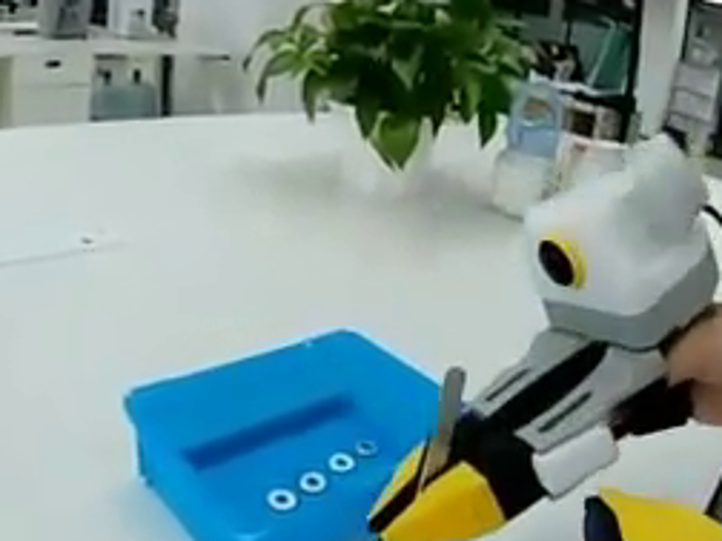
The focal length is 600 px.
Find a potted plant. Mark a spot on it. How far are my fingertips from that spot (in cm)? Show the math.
Where the fingertips would meet: at (305, 485), depth ≈ 11.6 cm
Potted plant: at (411, 61), depth ≈ 72.6 cm
Forward = object depth - fingertip depth = 72.6 - 11.6 = 61.0 cm
Right of the fingertips ≈ 14.9 cm
Down from the fingertips ≈ -23.6 cm
Straight-line distance = √(forward² + right² + down²) = √(61.0² + 14.9² + (-23.6)²) = 67.1 cm
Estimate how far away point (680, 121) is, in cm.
492.8
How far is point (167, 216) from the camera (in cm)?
71.8
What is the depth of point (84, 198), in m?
0.735
